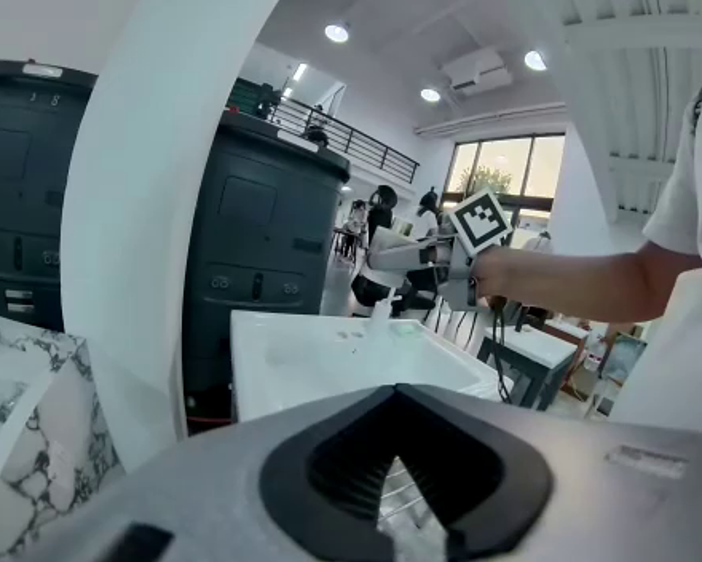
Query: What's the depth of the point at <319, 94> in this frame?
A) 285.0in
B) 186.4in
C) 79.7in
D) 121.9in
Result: B) 186.4in
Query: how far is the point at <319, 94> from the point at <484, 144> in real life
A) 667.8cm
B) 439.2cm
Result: B) 439.2cm
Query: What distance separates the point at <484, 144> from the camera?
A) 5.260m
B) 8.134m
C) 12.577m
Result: A) 5.260m
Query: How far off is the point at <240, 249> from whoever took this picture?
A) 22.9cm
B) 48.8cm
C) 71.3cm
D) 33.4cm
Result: C) 71.3cm
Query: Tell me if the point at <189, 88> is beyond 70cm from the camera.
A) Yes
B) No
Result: B) No
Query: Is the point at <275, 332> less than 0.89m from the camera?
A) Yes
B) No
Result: A) Yes
